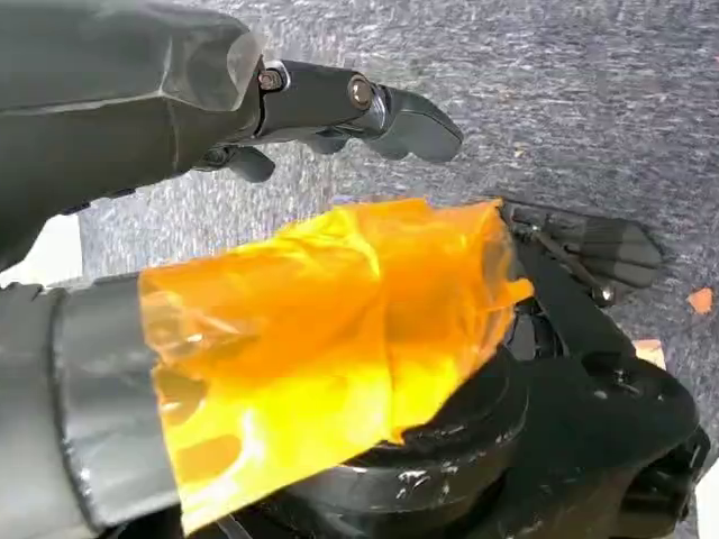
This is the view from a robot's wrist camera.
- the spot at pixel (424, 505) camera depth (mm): 142
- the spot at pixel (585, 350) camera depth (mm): 301
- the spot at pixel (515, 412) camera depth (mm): 164
